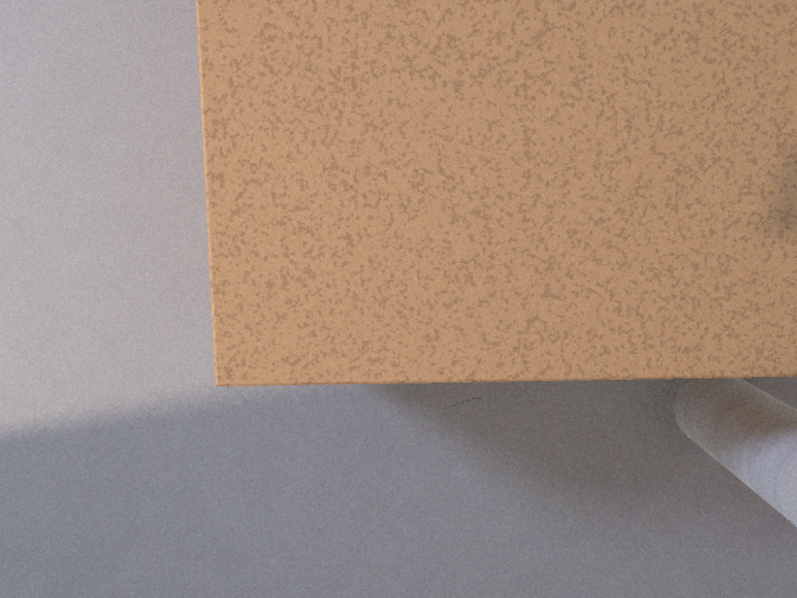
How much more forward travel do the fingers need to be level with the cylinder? 149 millimetres.
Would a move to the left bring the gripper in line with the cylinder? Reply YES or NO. NO.
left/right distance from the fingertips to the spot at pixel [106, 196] Left 101 millimetres.
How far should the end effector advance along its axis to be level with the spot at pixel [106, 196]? 207 millimetres.
